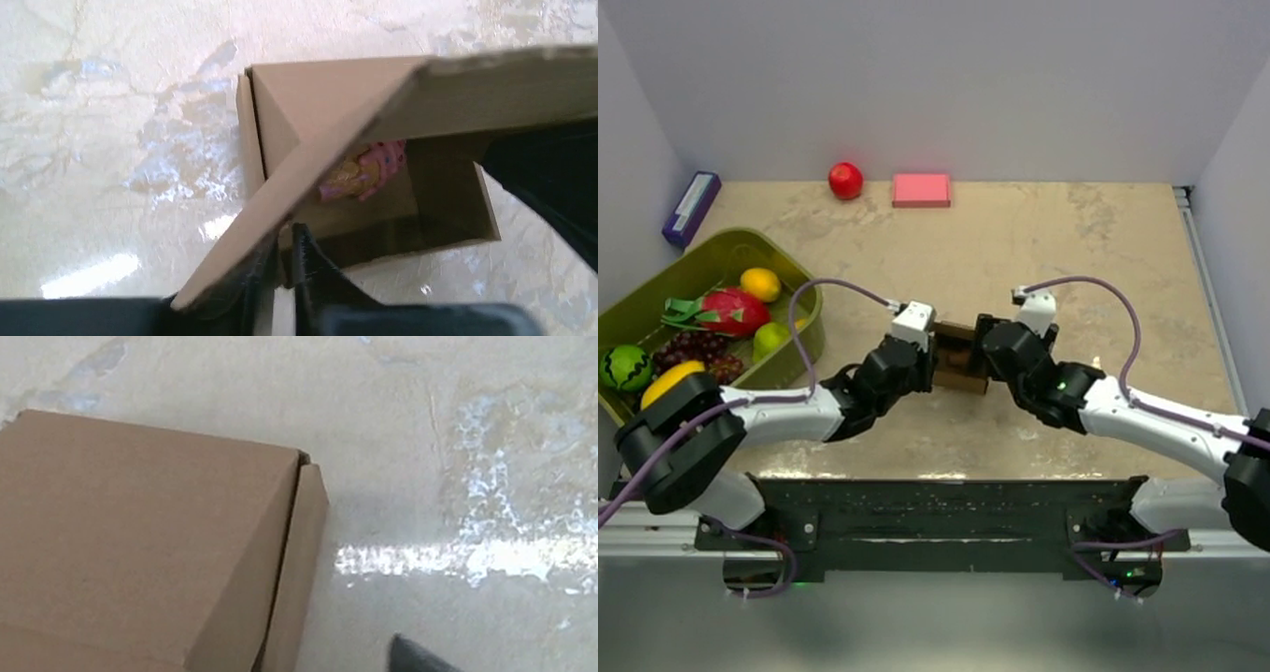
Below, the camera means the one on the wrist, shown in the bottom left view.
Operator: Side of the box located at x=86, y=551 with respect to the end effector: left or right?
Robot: left
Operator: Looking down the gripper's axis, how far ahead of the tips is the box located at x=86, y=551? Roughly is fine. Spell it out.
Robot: twenty-five millimetres
